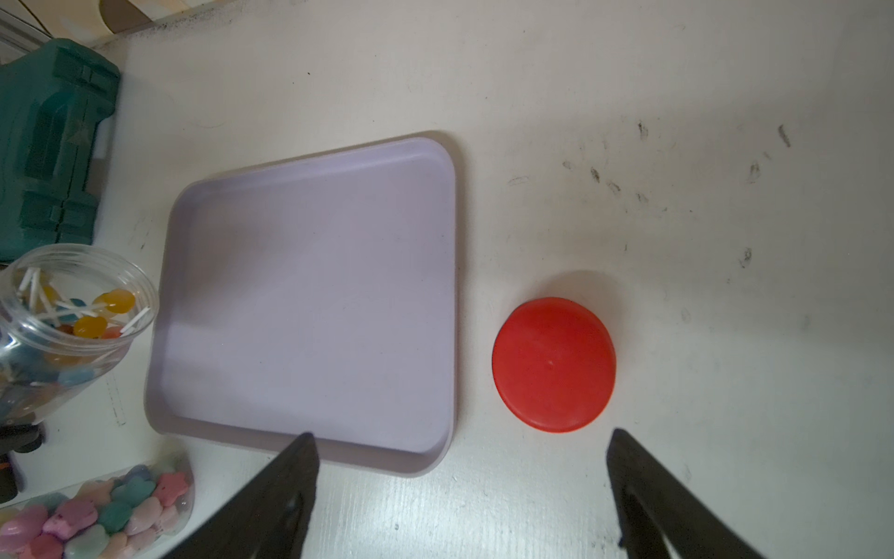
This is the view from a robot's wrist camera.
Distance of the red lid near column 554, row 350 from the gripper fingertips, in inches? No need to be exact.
Around 4 in

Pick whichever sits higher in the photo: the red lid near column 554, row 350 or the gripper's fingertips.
The red lid near column 554, row 350

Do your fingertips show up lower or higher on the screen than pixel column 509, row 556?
Higher

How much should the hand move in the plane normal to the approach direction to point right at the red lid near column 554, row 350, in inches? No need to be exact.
2 in right and 1 in down

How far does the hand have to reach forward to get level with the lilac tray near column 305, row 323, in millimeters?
Around 150 mm

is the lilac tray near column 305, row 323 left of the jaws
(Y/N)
Y

